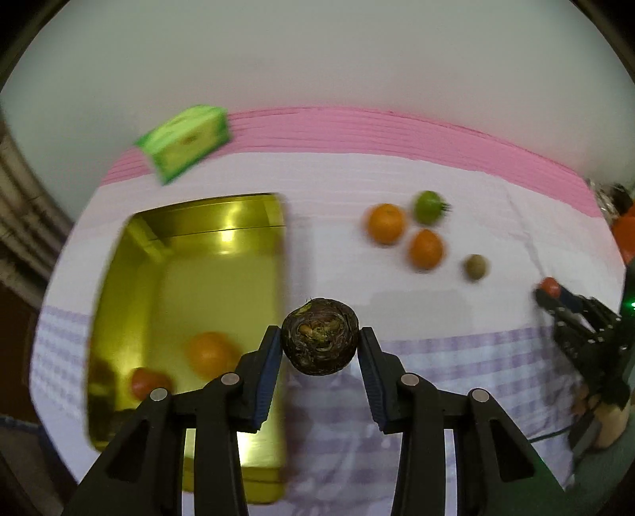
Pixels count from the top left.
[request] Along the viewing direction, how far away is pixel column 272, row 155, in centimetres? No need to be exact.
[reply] 31
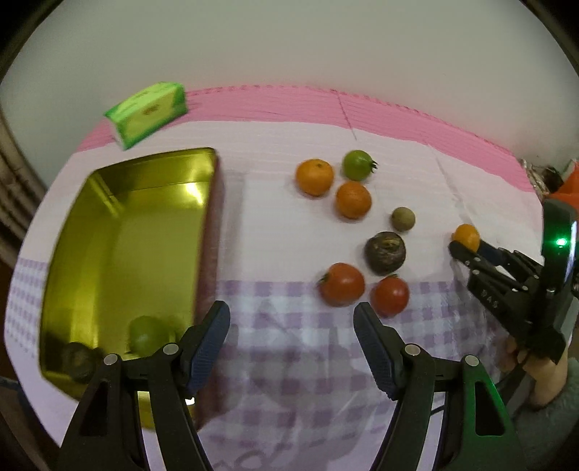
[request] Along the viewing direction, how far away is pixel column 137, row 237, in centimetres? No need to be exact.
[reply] 19
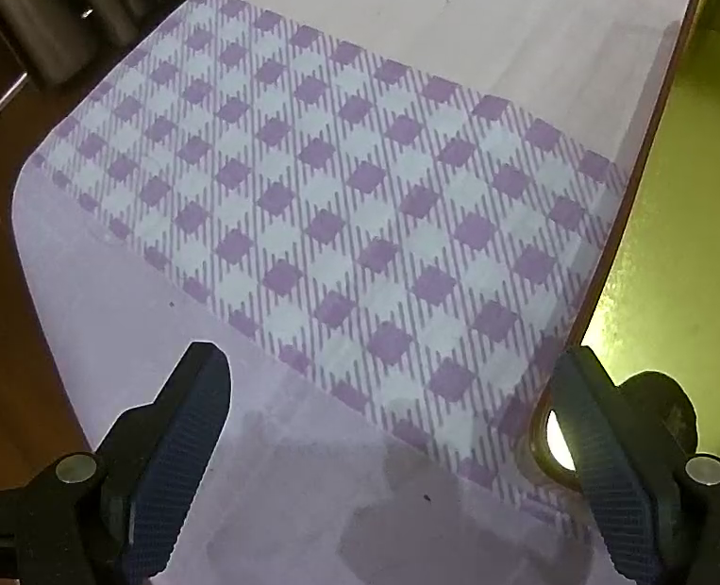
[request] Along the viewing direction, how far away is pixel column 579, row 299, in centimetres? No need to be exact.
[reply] 20
